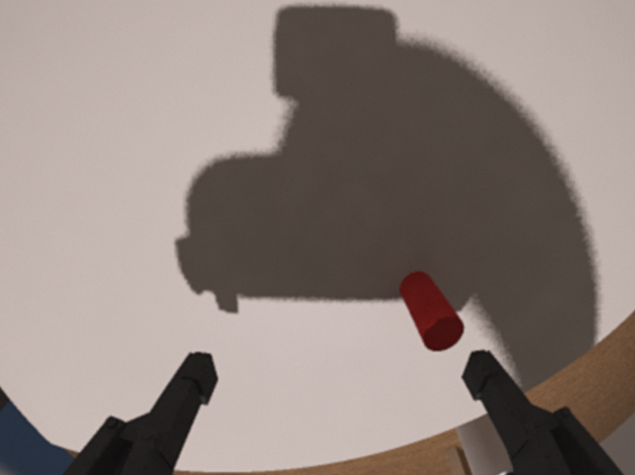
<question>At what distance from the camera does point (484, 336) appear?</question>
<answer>14.3 cm</answer>
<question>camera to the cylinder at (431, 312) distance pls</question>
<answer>9.8 cm</answer>
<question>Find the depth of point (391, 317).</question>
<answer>13.9 cm</answer>
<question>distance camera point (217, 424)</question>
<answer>17.7 cm</answer>
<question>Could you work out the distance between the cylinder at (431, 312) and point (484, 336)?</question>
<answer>8.2 cm</answer>
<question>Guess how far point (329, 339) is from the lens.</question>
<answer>14.4 cm</answer>
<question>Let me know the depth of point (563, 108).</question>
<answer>9.9 cm</answer>
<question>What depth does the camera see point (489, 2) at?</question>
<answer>8.5 cm</answer>
